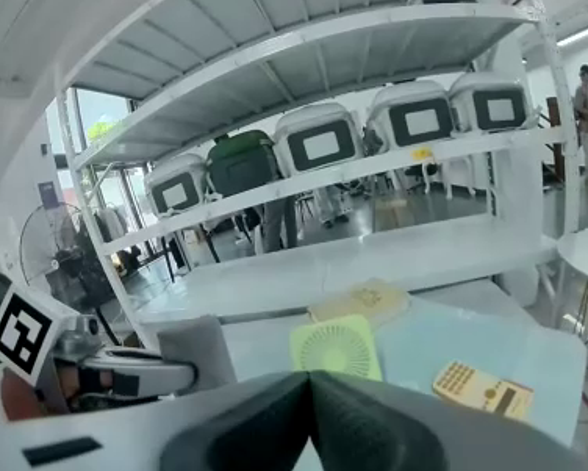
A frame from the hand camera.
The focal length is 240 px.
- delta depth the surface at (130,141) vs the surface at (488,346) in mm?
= 611
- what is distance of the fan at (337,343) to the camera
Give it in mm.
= 349
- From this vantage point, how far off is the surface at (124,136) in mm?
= 857
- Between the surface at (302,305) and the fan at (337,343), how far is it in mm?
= 483
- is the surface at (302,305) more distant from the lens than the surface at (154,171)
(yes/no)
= No.
